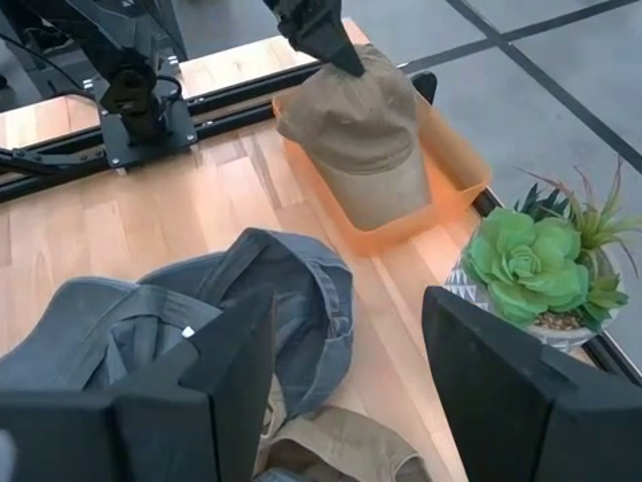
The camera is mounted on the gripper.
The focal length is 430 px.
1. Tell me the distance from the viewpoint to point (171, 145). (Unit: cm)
Approx. 61.3 cm
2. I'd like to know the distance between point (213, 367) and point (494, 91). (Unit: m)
Approx. 2.148 m
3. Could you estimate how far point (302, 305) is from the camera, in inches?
Approx. 18.6 in
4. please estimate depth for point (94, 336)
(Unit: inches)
Approx. 17.1 in
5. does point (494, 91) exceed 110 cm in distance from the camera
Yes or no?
Yes
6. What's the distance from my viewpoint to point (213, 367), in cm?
Approx. 6.6 cm
